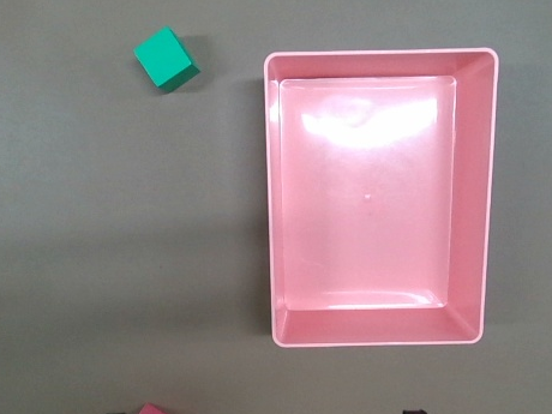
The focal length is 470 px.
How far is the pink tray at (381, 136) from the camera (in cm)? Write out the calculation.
True size: about 32.4 cm
Opposite edges: (380, 52), (387, 343)
Size in the image = sqrt((387 - 380)^2 + (343 - 52)^2) = 291 px
Distance = focal length * true size / size in the image = 470 * 32.4 / 291 = 52.3 cm
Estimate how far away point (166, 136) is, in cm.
58.4
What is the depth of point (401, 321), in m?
0.59
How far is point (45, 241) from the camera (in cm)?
61.4
